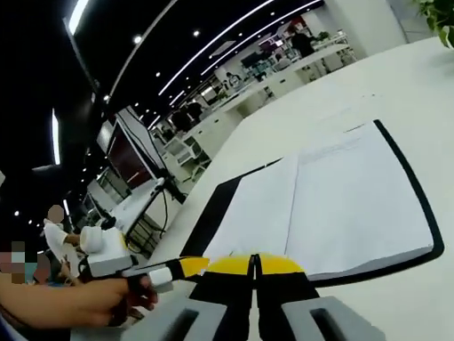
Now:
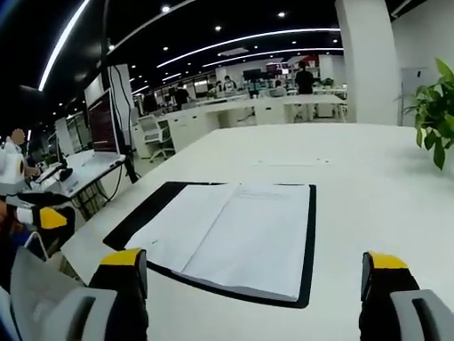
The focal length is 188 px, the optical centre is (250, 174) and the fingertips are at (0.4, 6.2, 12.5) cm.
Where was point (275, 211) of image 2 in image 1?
[355, 159]
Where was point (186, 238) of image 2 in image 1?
[268, 234]
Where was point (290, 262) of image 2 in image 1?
[405, 205]
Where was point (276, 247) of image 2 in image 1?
[381, 196]
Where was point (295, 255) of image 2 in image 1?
[406, 194]
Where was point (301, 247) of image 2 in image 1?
[406, 182]
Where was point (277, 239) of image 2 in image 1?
[376, 187]
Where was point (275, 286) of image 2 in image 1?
[405, 242]
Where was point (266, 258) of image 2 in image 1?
[377, 213]
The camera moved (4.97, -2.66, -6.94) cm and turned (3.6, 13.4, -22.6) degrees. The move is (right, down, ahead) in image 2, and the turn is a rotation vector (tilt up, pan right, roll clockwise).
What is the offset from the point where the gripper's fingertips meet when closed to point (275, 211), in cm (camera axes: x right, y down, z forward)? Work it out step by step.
In image 1: (355, 159)
Lens distortion: too large to triangulate
Estimated depth ≈ 38.4 cm
Right of the camera ≈ 5.2 cm
Down from the camera ≈ 7.8 cm
From the fingertips = (right, down, depth) − fingertips = (5.2, 7.8, 38.4) − (0.4, 6.2, 12.5) = (4.8, 1.6, 25.9) cm
Between the fingers? no
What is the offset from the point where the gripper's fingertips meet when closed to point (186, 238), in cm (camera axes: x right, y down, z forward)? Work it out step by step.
In image 1: (268, 234)
Lens distortion: too large to triangulate
Estimated depth ≈ 34.7 cm
Right of the camera ≈ -12.9 cm
Down from the camera ≈ 12.8 cm
From the fingertips = (right, down, depth) − fingertips = (-12.9, 12.8, 34.7) − (0.4, 6.2, 12.5) = (-13.3, 6.6, 22.2) cm
Between the fingers? no
